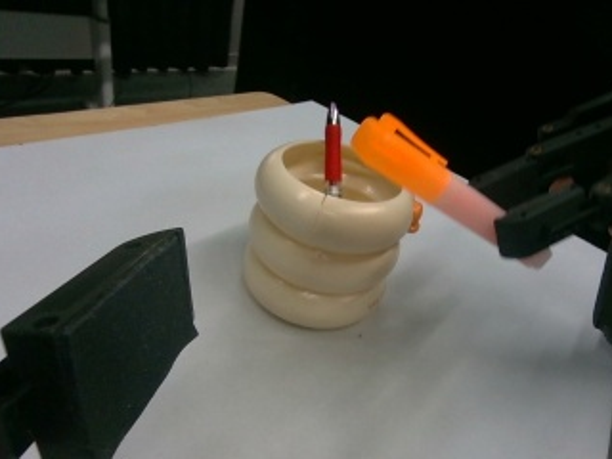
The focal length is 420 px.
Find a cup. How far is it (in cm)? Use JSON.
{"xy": [326, 249], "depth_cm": 23.8}
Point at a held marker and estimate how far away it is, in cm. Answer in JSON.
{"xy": [408, 159], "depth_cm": 16.0}
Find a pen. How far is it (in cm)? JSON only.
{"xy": [331, 152], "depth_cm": 28.2}
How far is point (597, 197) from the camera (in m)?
0.18
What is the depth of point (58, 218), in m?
0.30
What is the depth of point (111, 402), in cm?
6.5
